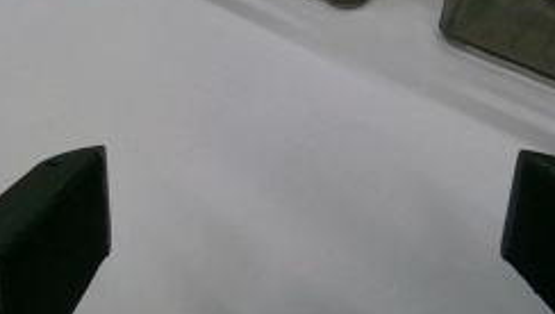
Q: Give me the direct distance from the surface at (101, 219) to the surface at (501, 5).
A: Best guess: 15.7cm.
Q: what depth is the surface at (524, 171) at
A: Estimated at 9.3cm.
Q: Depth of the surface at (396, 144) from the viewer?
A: 17.5cm, roughly.
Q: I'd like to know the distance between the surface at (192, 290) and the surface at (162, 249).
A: It comes to 1.8cm.
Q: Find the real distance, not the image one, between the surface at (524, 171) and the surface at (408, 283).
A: About 6.1cm, straight-line.
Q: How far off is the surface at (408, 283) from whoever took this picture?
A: Roughly 14.3cm from the viewpoint.
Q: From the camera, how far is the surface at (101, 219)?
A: It's 9.0cm away.
